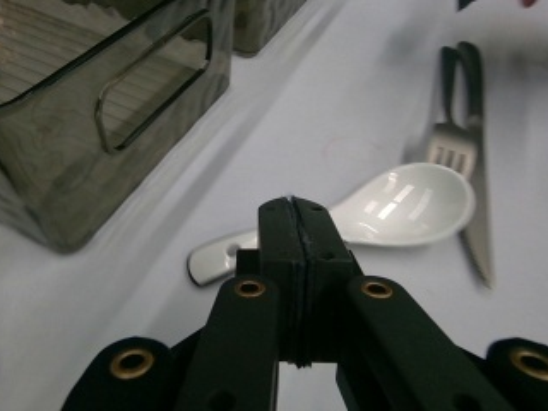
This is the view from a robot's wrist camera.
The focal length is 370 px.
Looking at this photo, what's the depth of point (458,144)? 20 cm
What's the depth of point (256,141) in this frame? 21 cm
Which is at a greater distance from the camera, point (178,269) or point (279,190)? point (279,190)
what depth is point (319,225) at 9 cm
